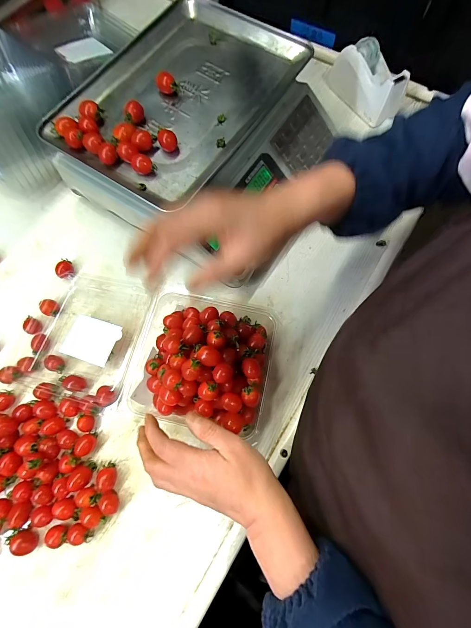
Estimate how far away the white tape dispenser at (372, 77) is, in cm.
52.3
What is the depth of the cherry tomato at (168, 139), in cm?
36.6
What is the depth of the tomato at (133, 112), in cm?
37.8
